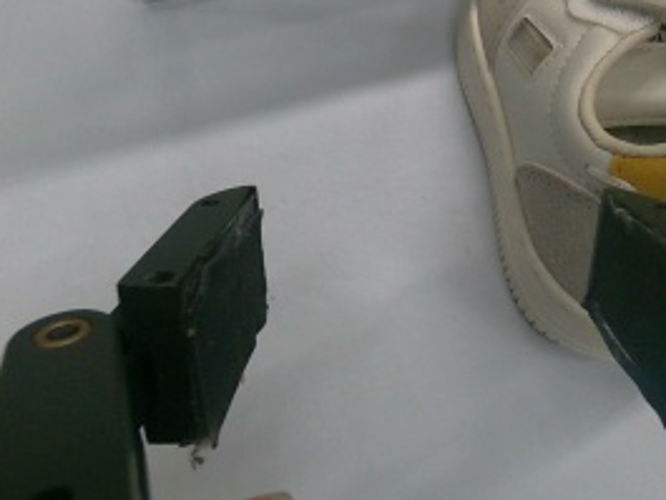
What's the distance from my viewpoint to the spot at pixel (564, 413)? 14.3 cm
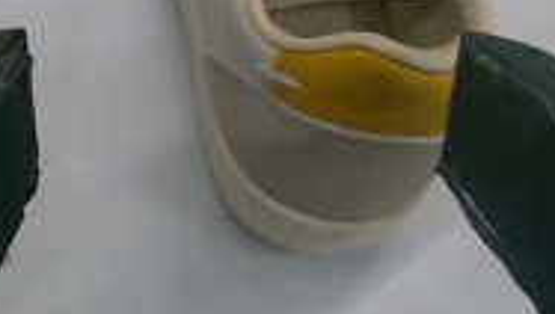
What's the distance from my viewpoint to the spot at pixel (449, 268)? 18.8 cm
